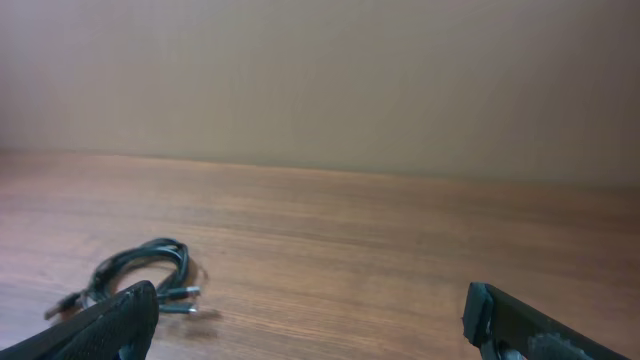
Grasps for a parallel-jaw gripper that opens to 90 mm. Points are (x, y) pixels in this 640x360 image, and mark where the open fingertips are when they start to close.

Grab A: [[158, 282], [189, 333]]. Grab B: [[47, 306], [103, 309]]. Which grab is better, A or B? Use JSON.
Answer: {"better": "A", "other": "slips"}

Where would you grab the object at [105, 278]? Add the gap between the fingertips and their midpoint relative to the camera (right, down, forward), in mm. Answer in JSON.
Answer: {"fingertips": [[160, 274], [204, 268]], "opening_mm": 50, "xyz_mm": [-156, 108, 376]}

